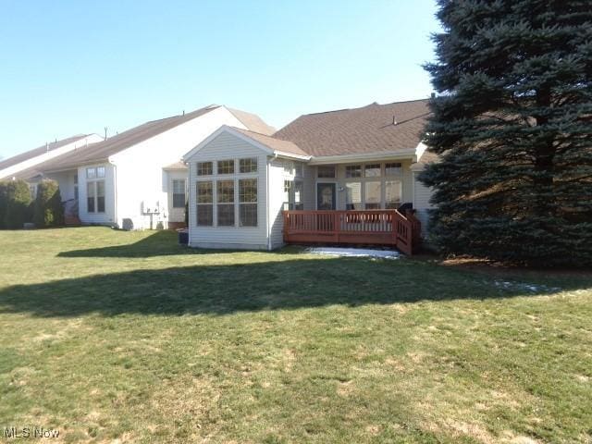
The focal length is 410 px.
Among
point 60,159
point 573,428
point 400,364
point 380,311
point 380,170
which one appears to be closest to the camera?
point 573,428

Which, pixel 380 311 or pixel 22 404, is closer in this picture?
pixel 22 404

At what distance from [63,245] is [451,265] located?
12.7m

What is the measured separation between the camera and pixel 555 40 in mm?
8258

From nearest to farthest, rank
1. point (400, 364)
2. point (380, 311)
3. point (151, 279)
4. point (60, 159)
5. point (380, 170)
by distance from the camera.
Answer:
point (400, 364) → point (380, 311) → point (151, 279) → point (380, 170) → point (60, 159)

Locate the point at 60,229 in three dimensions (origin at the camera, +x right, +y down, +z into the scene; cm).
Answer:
(-1007, 34, 1734)

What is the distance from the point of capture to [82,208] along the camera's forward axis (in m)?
20.5

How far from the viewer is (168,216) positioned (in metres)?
20.5

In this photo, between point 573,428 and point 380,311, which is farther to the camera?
point 380,311

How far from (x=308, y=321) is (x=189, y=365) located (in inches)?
67.4

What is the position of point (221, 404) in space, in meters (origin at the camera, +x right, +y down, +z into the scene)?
(-0.60, 1.47, 3.27)

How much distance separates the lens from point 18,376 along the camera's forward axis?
3.86 meters

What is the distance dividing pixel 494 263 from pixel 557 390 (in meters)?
6.54

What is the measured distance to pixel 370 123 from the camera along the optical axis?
54.3 ft

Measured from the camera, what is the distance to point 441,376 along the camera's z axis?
369cm

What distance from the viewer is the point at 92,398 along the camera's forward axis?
3434 millimetres

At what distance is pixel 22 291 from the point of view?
7051 millimetres

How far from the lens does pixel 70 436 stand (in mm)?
2955

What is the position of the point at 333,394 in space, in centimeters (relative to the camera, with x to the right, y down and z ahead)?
(31, 143, 337)

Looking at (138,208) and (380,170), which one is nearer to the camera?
(380,170)

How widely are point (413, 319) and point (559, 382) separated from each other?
1868 millimetres

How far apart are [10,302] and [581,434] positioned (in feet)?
24.2

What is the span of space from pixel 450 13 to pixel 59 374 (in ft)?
33.0
